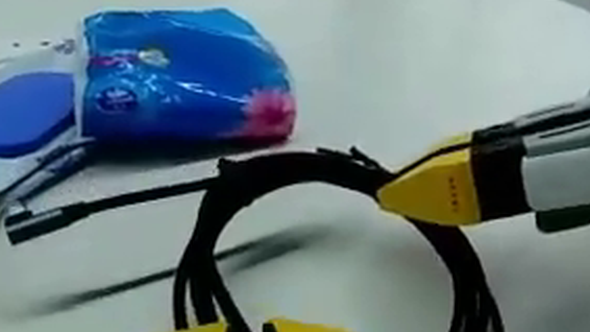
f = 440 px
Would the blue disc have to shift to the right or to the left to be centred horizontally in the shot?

right

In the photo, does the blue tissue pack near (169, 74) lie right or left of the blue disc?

right

